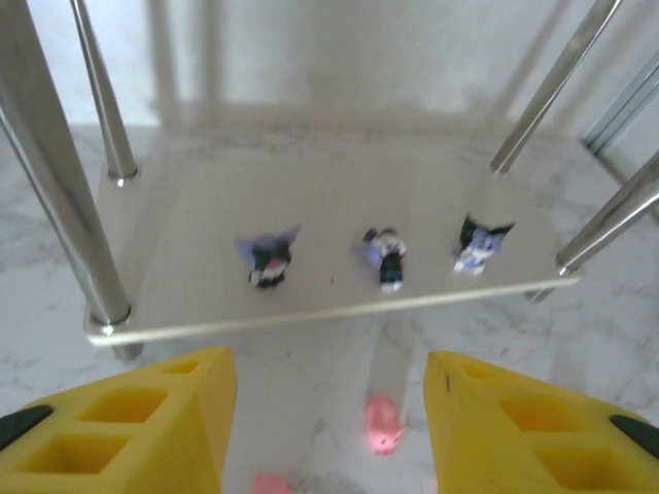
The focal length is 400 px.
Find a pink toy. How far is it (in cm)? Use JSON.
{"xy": [385, 429], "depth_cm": 33.6}
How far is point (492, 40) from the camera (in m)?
0.576
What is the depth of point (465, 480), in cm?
6.9
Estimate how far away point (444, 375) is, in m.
0.080
